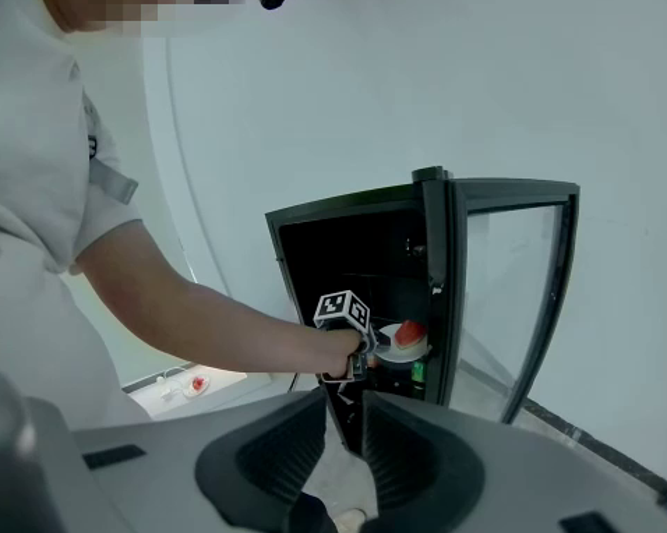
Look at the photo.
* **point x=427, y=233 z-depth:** 22.6 cm
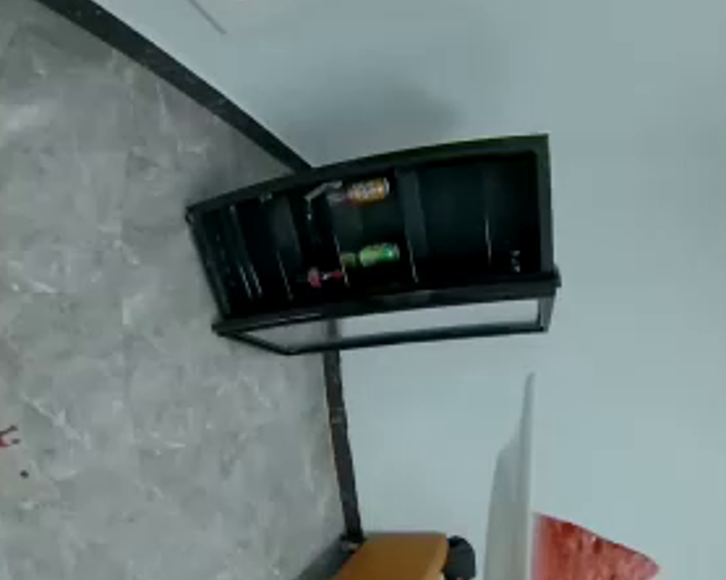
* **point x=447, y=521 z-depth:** 156.4 cm
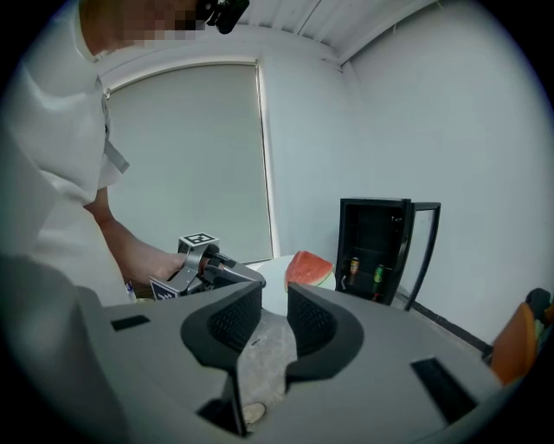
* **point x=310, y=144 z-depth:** 101.0 cm
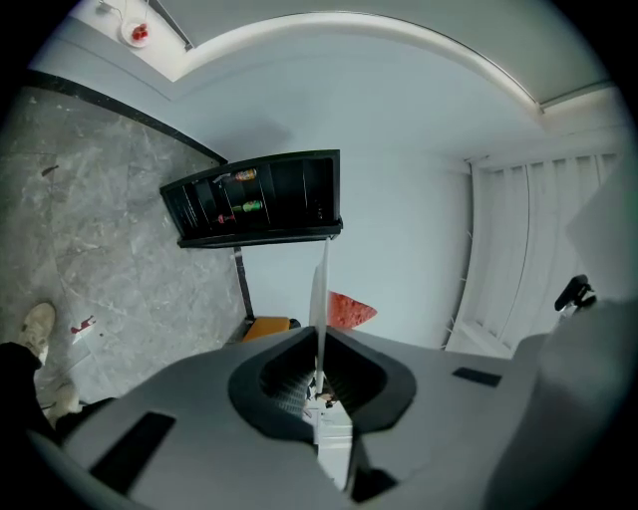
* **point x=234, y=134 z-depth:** 84.4 cm
